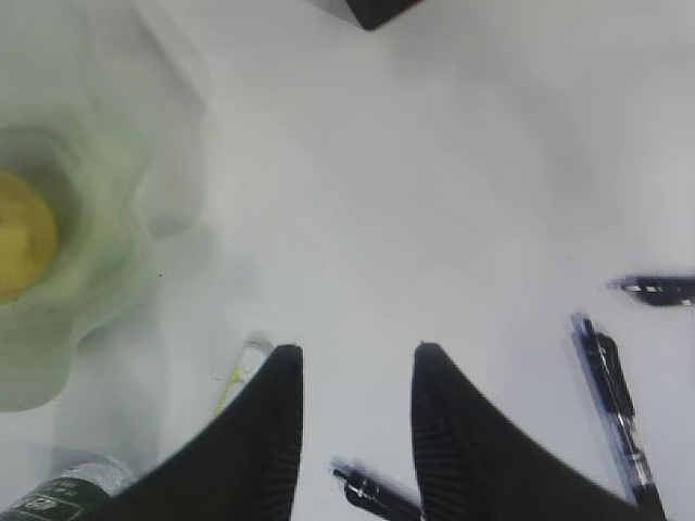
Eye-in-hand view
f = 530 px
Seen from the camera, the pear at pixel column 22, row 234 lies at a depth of 26.7 centimeters.
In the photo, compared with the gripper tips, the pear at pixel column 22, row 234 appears higher.
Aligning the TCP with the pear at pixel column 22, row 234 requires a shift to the left.
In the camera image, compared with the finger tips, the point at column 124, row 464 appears lower.
